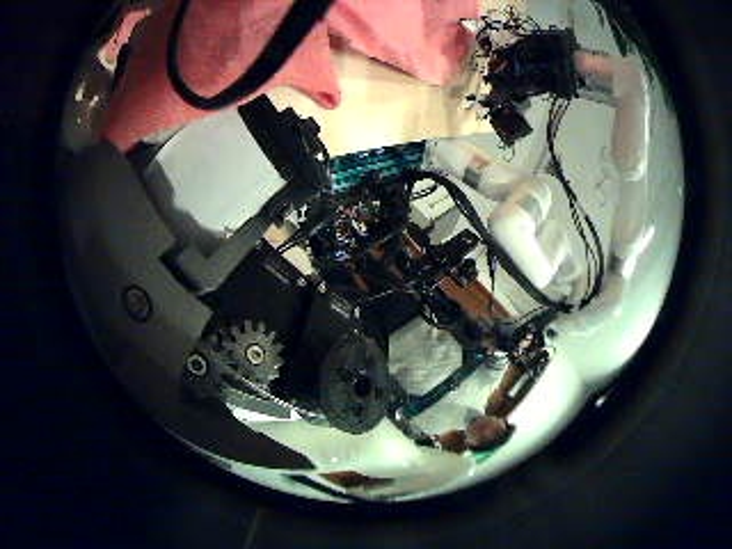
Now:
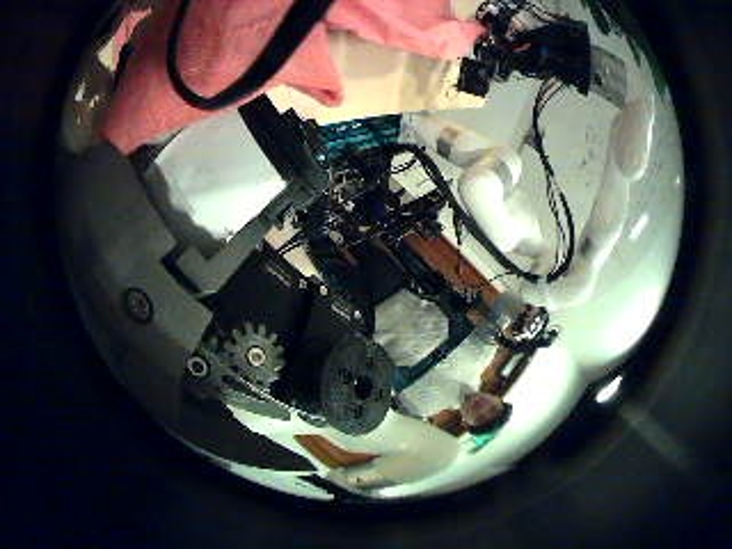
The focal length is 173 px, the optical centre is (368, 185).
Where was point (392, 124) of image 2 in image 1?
[415, 150]
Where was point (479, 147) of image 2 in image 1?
[509, 179]
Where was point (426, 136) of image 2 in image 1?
[451, 161]
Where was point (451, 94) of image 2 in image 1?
[472, 119]
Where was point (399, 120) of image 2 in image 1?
[422, 146]
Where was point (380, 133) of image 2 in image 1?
[402, 159]
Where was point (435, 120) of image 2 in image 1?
[460, 145]
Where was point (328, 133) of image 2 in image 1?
[346, 161]
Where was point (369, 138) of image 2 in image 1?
[388, 165]
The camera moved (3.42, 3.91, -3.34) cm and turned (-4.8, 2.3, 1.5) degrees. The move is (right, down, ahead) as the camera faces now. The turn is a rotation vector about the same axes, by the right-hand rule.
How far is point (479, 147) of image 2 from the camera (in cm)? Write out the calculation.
Match in image 1: (509, 179)
Lens distortion: too large to triangulate
Depth by eye ≈ 34.8 cm
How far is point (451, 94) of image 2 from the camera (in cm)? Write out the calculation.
Match in image 1: (472, 119)
Lens distortion: too large to triangulate
Depth by eye ≈ 45.5 cm
